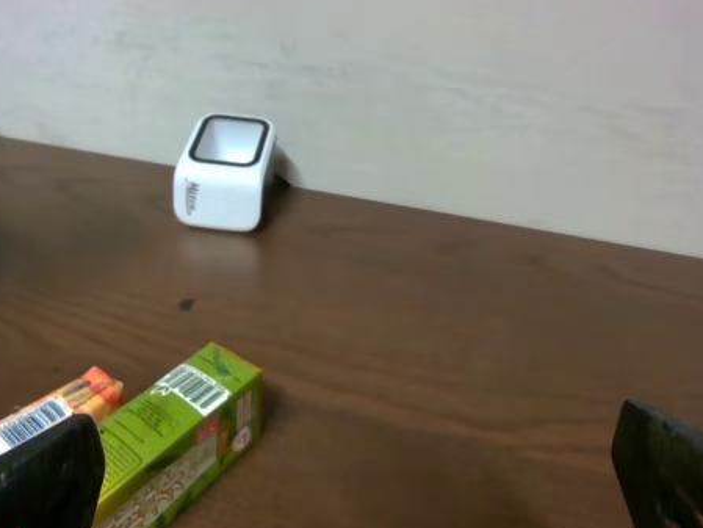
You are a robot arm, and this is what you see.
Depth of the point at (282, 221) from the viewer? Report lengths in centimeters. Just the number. 53.6
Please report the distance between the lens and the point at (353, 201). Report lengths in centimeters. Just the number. 59.8
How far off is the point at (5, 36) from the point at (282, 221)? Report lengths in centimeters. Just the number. 41.6
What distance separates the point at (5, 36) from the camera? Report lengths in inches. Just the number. 23.7
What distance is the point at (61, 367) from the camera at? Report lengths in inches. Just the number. 12.8
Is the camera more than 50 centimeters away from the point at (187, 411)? No
